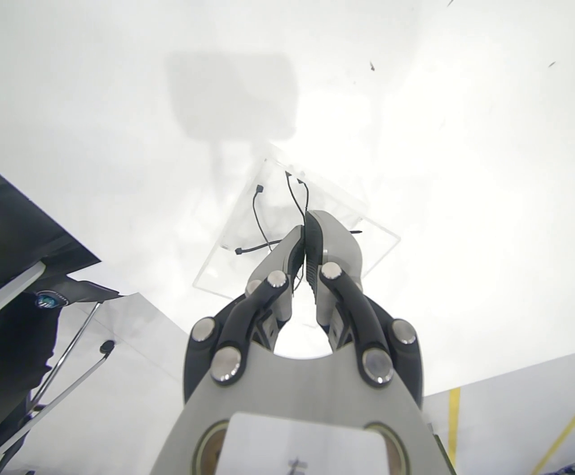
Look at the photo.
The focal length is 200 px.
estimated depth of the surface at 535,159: 147 mm
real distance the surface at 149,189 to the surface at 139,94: 56 mm
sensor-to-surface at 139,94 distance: 111 mm
